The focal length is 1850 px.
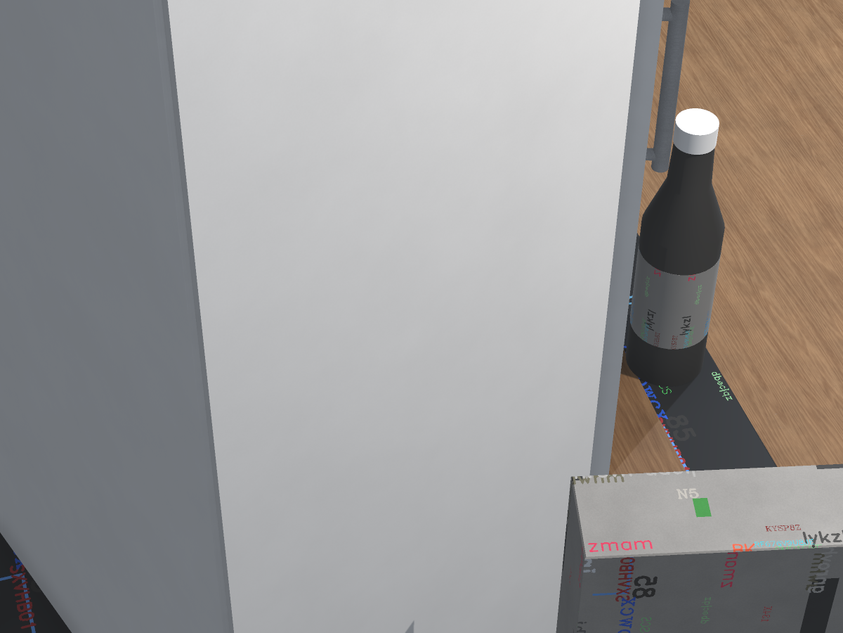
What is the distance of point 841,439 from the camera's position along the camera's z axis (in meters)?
2.196

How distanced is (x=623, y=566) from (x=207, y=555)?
21.0cm

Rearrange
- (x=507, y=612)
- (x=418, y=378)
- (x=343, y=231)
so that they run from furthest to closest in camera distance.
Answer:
(x=507, y=612), (x=418, y=378), (x=343, y=231)

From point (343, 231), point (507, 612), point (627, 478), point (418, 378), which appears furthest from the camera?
point (507, 612)

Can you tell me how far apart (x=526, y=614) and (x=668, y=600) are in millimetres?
168

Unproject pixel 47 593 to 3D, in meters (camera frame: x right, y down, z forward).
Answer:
(-0.254, 0.188, 1.255)

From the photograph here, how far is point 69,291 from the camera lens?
91.2cm

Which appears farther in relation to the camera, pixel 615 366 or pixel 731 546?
pixel 615 366

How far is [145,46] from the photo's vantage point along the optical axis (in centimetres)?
69.5

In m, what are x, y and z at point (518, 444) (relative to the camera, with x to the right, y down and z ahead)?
(0.052, 0.068, 0.991)

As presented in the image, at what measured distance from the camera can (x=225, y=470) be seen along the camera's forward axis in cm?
85.0

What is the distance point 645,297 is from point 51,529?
0.469 m

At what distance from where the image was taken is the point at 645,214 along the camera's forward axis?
1.334 m

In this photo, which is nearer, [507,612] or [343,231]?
[343,231]

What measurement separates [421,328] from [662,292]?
501 millimetres

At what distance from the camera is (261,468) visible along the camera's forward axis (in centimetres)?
86.6

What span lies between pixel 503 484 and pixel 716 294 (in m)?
1.415

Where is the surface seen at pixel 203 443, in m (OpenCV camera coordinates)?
(-0.099, 0.057, 0.837)

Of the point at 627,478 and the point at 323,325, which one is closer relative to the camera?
the point at 323,325

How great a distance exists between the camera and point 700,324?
4.505ft

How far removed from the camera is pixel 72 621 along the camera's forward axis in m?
1.225

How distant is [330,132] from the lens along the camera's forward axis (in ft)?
2.496

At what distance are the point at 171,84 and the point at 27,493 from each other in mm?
544
